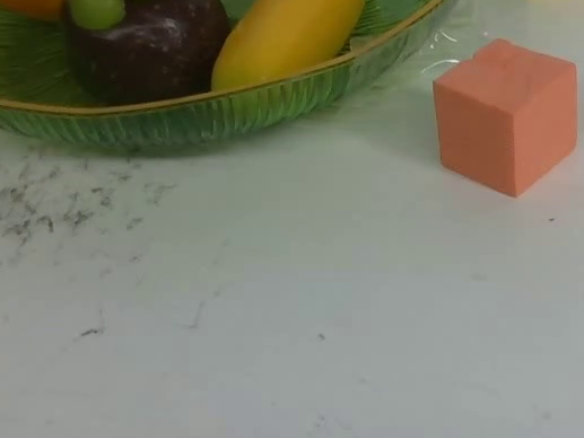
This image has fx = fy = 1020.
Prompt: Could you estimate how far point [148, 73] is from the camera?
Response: 0.385 metres

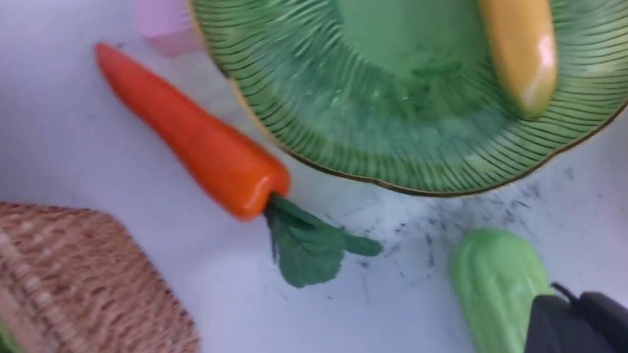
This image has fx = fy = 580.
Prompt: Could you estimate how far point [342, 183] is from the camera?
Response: 0.339 metres

